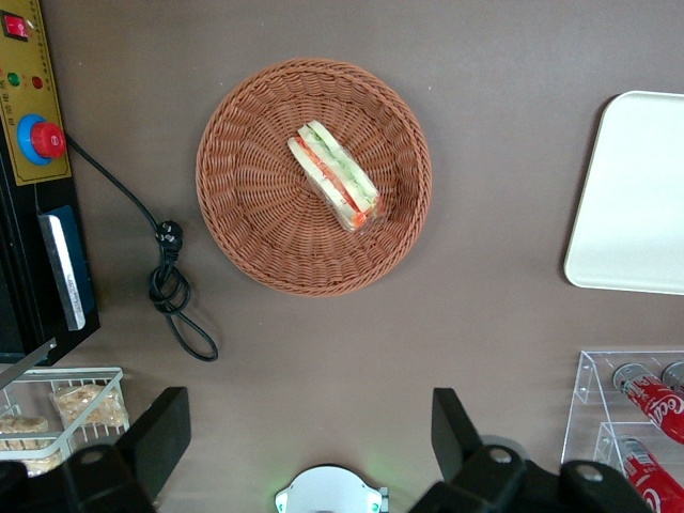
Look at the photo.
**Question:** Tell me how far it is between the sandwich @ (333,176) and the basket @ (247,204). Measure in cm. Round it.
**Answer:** approx 15 cm

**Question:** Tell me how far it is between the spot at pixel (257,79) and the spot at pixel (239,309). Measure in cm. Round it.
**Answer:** approx 33 cm

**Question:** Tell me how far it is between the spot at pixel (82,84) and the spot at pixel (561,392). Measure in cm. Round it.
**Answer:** approx 83 cm

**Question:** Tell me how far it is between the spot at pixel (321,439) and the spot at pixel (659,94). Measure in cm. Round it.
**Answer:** approx 70 cm

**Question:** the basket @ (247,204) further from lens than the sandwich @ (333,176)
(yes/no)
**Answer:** yes

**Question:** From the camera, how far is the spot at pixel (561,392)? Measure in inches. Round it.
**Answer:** Looks like 26 in.

